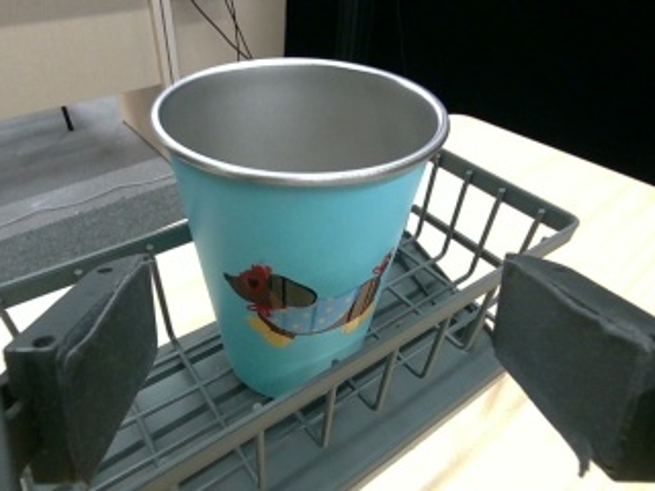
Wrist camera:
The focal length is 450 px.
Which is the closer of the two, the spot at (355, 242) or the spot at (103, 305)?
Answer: Closer: the spot at (103, 305)
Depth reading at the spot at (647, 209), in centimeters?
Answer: Its depth is about 41 centimetres.
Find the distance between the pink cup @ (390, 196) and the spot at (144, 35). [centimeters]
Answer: There isn't a pink cup in this view.
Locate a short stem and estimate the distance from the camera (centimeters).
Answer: No short stem in view, so I can't say.
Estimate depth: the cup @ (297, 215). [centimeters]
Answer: About 11 centimetres.
